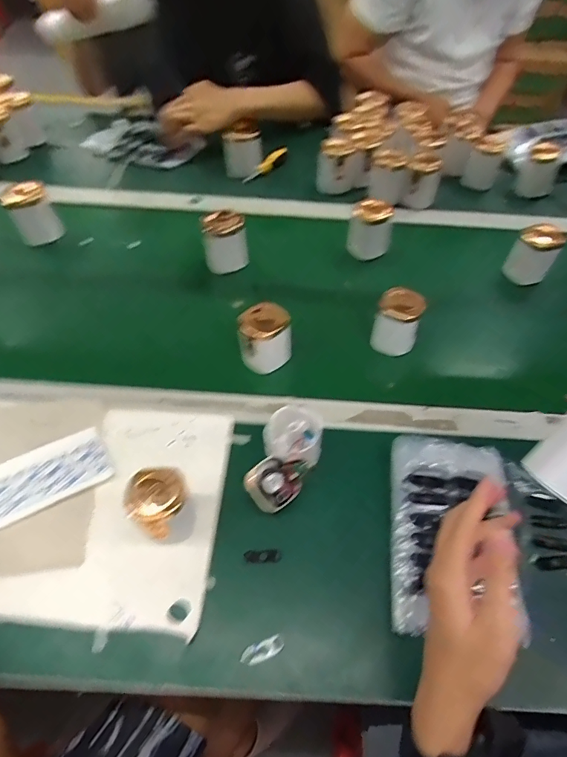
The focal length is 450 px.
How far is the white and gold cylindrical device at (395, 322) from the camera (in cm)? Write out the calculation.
Edges: (407, 288), (386, 355)
Actual size ~ 9.8 cm
Size in pixels = sqrt((407 - 386)**2 + (355 - 288)**2) = 70 px
Distance from the camera = focal length * actual size / size in pixels = 450 * 9.8 / 70 = 63.0 cm
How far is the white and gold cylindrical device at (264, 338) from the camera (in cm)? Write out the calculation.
Edges: (264, 302), (264, 375)
Actual size ~ 9.8 cm
Size in pixels = 375 - 302 = 73 px
Distance from the camera = focal length * actual size / size in pixels = 450 * 9.8 / 73 = 60.4 cm
